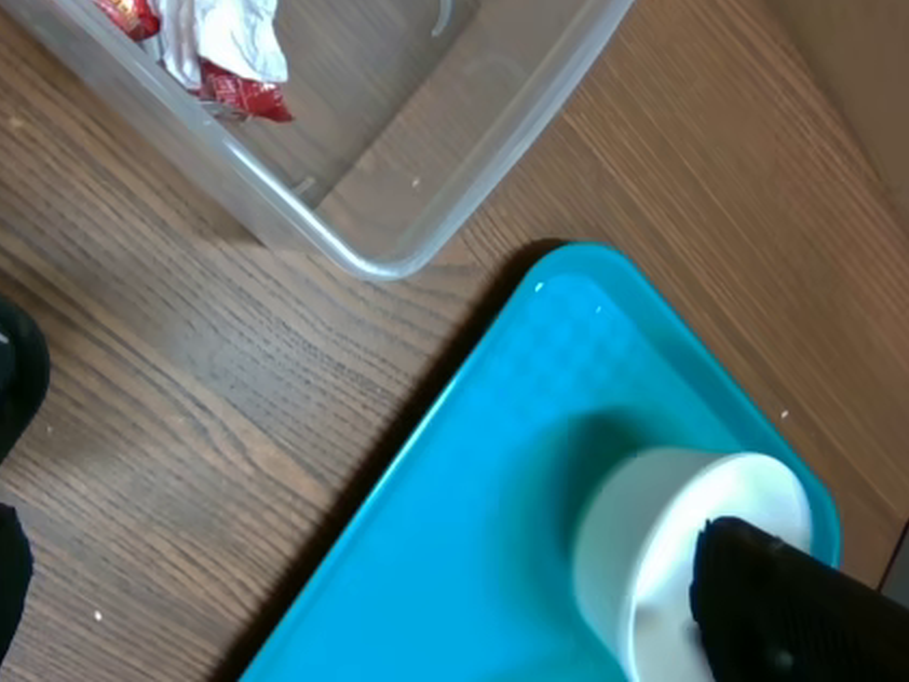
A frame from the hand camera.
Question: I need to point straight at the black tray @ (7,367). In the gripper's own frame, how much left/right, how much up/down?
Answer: 0.122 m left / 0.056 m down

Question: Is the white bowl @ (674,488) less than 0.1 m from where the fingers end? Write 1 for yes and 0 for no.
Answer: 0

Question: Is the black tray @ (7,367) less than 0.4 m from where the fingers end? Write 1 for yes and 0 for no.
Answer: 1

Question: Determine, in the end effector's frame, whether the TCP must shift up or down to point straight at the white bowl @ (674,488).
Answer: down

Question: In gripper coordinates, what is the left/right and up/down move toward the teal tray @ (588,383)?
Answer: 0.115 m right / 0.125 m down

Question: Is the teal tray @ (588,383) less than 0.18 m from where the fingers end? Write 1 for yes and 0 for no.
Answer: 0

